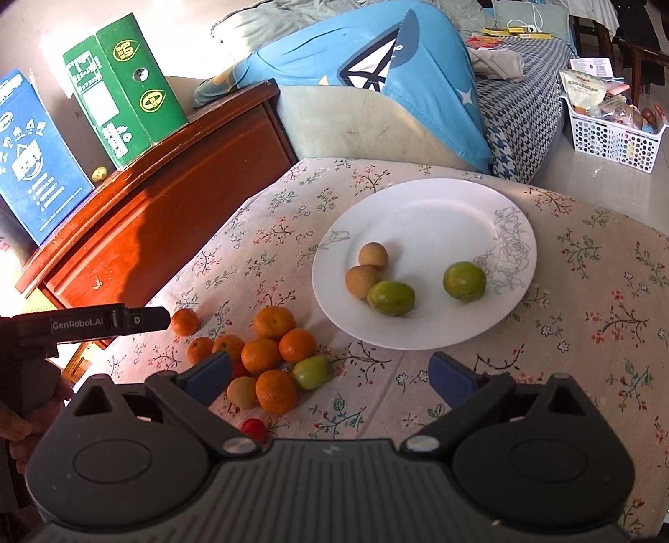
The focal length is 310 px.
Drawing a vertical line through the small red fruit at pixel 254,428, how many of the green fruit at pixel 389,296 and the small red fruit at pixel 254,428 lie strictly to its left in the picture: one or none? None
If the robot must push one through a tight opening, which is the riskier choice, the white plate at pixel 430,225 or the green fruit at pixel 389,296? The white plate
